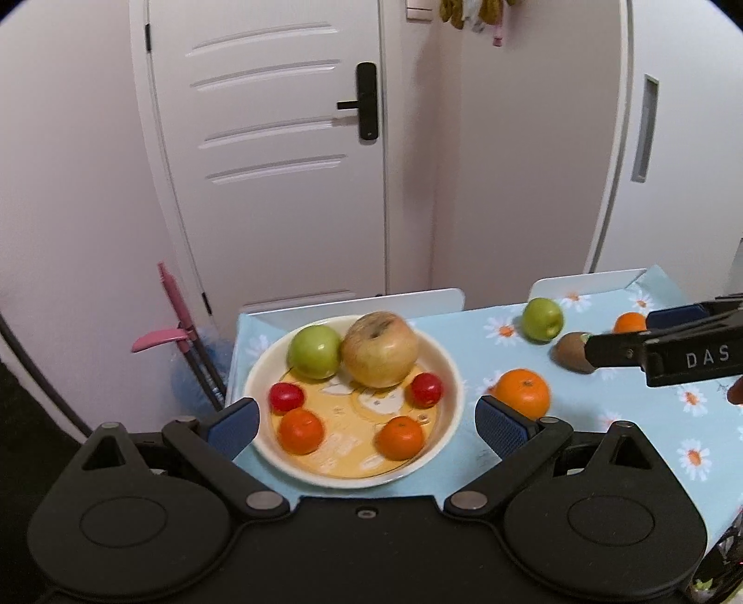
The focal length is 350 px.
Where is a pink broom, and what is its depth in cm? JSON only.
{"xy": [175, 297], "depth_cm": 45.0}
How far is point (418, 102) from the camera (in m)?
1.000
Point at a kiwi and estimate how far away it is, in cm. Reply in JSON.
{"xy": [570, 351], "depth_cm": 34.2}
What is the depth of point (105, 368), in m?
0.668
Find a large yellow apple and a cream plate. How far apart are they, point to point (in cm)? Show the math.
Large yellow apple: at (381, 348), depth ≈ 30.3 cm
Cream plate: at (446, 367), depth ≈ 32.6 cm
Difference across the image ≈ 6.7 cm
Depth difference = 32.6 − 30.3 = 2.3 cm
Straight-line distance = √(difference across the image² + depth difference²) = √(6.7² + 2.3²) = 7.1 cm
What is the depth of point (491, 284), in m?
0.929
